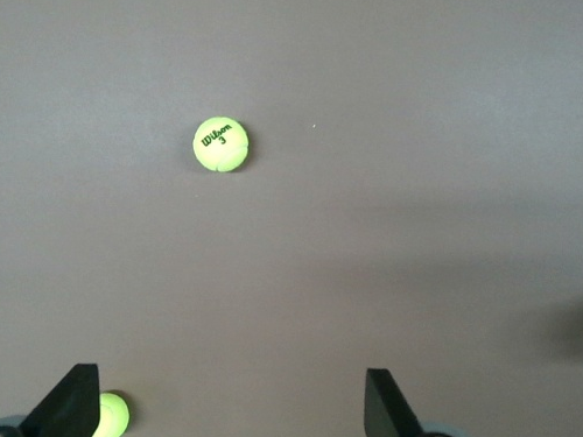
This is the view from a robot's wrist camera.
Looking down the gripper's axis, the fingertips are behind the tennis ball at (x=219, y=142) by 392 millimeters.
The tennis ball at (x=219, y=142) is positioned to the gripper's left.
